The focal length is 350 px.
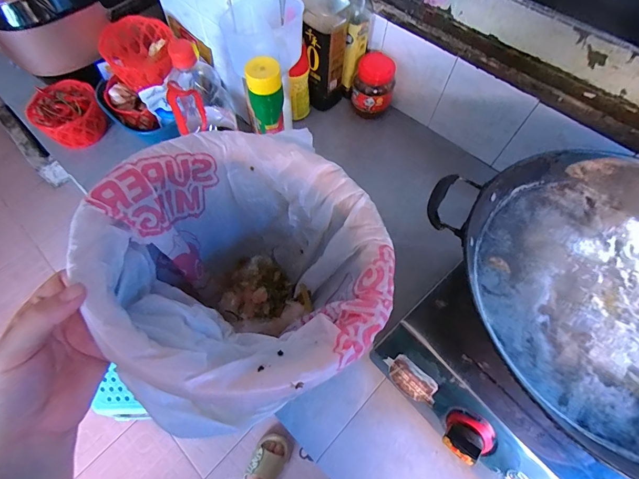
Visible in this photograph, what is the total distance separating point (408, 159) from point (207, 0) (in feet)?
1.50

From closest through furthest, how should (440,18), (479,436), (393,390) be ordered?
(479,436)
(393,390)
(440,18)

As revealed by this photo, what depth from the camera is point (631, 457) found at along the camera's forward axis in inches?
12.91

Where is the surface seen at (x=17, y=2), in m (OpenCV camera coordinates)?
(-0.526, -0.412, 0.571)

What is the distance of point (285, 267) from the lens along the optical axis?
0.50 metres

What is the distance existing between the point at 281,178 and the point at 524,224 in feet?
0.98

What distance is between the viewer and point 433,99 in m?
0.69

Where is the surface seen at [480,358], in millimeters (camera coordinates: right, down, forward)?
(196, 145, 439)

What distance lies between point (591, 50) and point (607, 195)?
216mm

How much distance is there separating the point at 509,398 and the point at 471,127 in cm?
46.5

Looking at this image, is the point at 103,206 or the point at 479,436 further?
the point at 479,436

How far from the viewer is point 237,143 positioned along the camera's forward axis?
1.243ft

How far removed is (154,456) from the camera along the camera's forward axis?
1075 mm

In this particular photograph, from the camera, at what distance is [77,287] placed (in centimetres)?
23.5

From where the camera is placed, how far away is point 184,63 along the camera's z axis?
48.9 cm

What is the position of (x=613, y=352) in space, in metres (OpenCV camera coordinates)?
(0.298, 0.115, 0.373)

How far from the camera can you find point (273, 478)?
105.8 cm

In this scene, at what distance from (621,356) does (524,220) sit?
0.17 m

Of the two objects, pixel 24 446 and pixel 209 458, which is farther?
pixel 209 458

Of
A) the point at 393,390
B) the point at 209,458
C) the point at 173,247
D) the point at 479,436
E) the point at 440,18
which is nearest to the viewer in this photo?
the point at 173,247

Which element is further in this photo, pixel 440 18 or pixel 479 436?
pixel 440 18

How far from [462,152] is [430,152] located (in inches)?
2.34

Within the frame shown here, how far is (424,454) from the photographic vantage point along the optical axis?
491 mm
